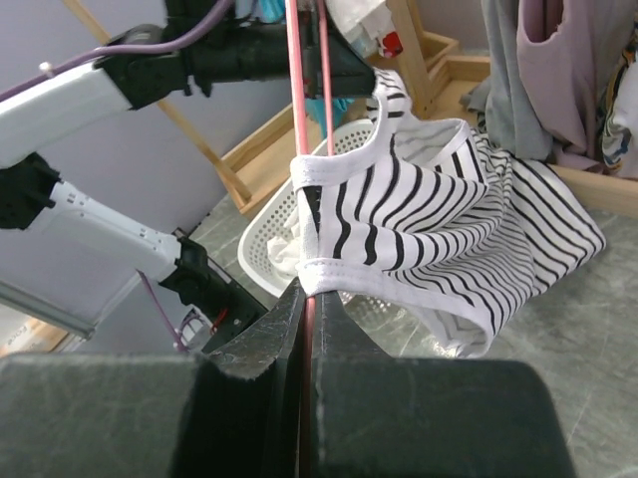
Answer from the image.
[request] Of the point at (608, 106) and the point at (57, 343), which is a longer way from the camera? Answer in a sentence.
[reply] That's the point at (57, 343).
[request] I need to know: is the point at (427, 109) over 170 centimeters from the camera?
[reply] No
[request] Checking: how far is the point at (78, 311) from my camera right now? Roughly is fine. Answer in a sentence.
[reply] I'd say 86 centimeters.
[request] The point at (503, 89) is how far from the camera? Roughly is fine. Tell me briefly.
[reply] Looks like 49 centimeters.
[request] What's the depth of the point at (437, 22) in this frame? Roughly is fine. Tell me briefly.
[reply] 87 centimeters.
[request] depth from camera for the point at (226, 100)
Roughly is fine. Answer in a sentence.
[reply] I'd say 91 centimeters.
